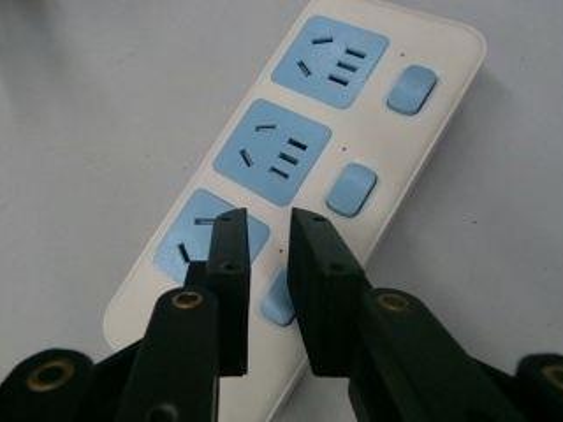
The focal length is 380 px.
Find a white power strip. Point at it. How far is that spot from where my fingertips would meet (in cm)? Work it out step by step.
Where the fingertips would meet: pixel (260, 233), depth: about 11.2 cm
White power strip: pixel (324, 145), depth: about 13.6 cm
Forward = object depth - fingertip depth = 13.6 - 11.2 = 2.4 cm
Right of the fingertips: about 2.5 cm
Down from the fingertips: about -3.0 cm
Total distance = sqrt(forward^2 + right^2 + down^2) = sqrt(2.4^2 + 2.5^2 + (-3.0)^2) = 4.6 cm
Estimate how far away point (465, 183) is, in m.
0.147
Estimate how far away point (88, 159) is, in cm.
20.3
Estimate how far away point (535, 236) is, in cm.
13.6
